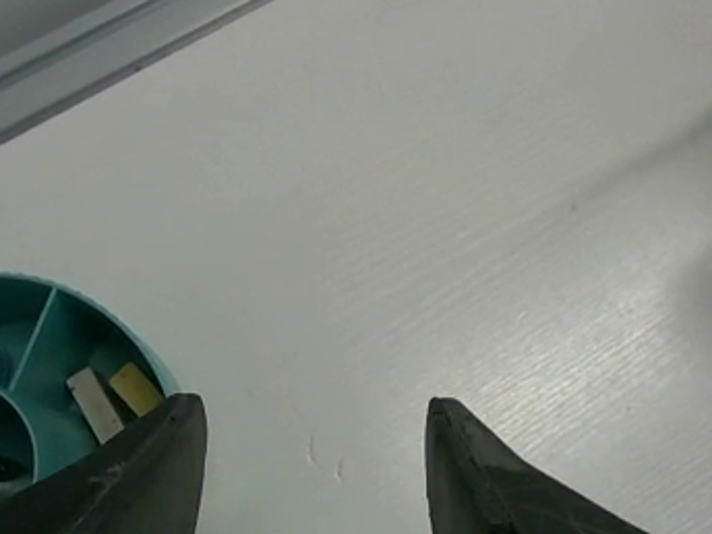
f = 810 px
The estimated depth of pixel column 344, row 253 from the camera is 40.9 cm.
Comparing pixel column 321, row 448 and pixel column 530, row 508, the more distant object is pixel column 321, row 448.
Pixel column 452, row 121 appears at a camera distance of 43.2 cm.
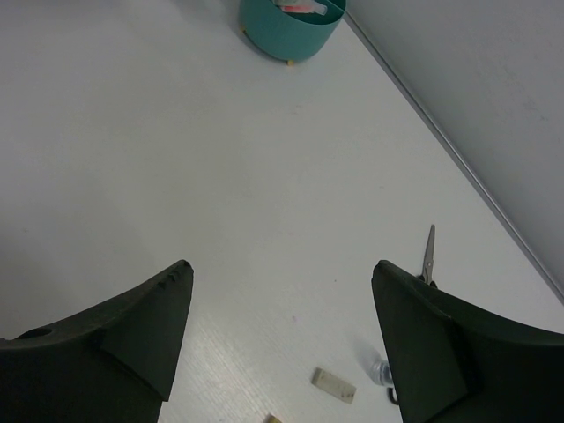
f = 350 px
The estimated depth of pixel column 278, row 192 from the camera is 47.5 cm.
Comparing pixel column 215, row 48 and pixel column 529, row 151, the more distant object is pixel column 529, row 151.
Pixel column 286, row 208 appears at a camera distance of 47.4 cm.
